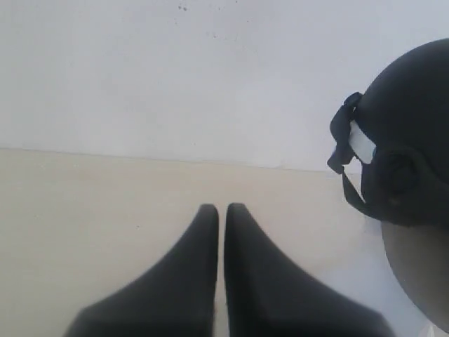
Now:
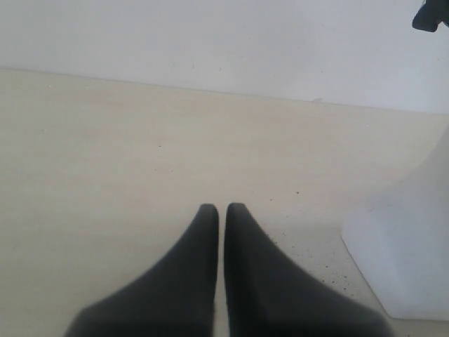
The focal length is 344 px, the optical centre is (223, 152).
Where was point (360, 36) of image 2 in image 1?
[315, 118]
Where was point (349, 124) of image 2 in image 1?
[307, 193]
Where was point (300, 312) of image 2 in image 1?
on the gripper
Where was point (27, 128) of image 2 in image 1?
[23, 215]
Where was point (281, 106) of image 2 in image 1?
[249, 175]
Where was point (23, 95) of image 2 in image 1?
[19, 177]
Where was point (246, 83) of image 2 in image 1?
[218, 155]
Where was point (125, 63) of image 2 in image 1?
[111, 141]
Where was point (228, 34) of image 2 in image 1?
[202, 117]
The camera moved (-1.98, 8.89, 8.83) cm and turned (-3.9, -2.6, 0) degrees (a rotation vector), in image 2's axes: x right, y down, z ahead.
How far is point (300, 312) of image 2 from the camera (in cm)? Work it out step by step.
Match in image 1: it moves with the camera, so can't triangulate
Depth ≈ 5.6 cm
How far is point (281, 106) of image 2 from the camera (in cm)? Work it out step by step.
Match in image 1: (249, 175)
Lens distortion: small
Without the rotation = (249, 175) rotated by (3.9, 2.6, 0) degrees = (265, 152)
Disparity in y = 152 − 106 = 46 px
Pixels from centre = 152 − 152 = 0 px
Depth = (focal length × move down − pixels from centre × move ahead) ÷ disparity = (344 × 8.89 − 0 × 8.83) ÷ 46 = (3058.16 − 0) ÷ 46 = 3058.16 ÷ 46 = 66.5 cm
